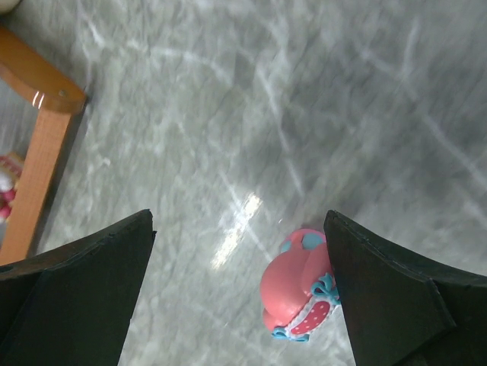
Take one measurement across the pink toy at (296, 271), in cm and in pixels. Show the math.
Actual size ≈ 5.7 cm
Endpoints: (292, 233), (305, 341)
Size in the image = √((305 - 292)² + (341 - 233)²) = 109 px
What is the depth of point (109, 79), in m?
0.218
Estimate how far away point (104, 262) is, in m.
0.101
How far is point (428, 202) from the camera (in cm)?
16.0
